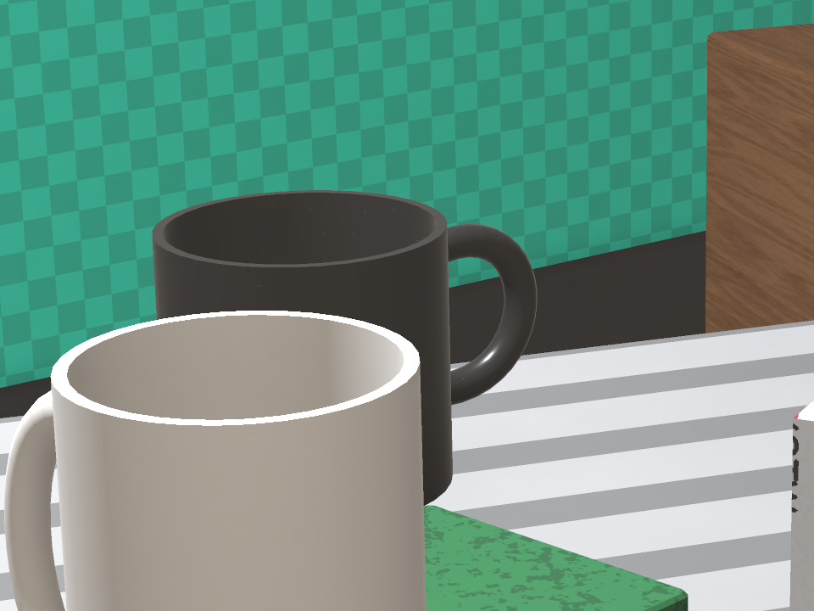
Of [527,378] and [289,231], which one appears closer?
[289,231]

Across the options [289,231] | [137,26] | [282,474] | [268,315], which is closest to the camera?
[282,474]

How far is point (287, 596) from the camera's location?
484mm

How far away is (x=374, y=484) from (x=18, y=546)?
10.7cm

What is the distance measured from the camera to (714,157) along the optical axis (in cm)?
250.7

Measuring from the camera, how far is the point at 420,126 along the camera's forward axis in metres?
4.101

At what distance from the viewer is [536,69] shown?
4207 millimetres

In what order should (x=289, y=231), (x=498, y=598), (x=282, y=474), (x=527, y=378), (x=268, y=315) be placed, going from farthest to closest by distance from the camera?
(x=527, y=378)
(x=289, y=231)
(x=498, y=598)
(x=268, y=315)
(x=282, y=474)

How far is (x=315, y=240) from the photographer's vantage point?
786 mm

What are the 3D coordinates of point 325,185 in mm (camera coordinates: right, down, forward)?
(-124, -183, 4024)

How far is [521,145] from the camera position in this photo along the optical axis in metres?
4.225

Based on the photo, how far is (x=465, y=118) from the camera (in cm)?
414.9

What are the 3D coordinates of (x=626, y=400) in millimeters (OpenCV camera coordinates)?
(68, 30, 826)

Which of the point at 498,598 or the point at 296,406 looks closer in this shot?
the point at 296,406

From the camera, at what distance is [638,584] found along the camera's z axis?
2.045ft

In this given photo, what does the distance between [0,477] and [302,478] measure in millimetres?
313

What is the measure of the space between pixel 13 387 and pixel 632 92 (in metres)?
1.178

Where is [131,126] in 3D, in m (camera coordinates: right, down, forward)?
(-0.396, -0.258, 3.807)

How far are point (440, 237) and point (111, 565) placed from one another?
26.1 cm

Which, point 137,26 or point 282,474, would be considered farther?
point 137,26

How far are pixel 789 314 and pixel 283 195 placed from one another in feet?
5.394

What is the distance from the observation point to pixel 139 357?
532 millimetres
